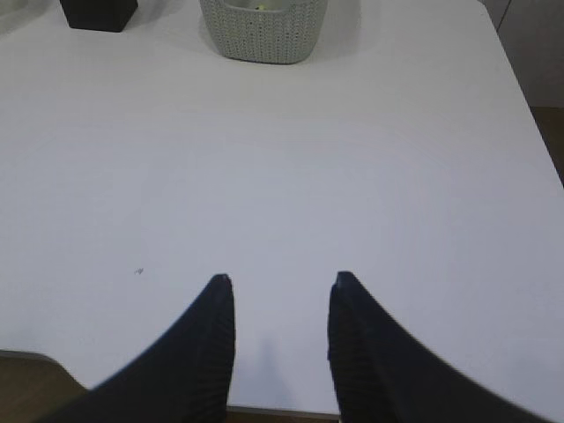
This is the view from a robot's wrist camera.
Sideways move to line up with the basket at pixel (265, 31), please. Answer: Left: 7mm.
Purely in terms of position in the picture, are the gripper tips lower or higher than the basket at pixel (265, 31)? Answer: Lower.
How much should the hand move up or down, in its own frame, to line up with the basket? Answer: Up: 37mm.
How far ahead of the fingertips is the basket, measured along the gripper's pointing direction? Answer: 434mm.
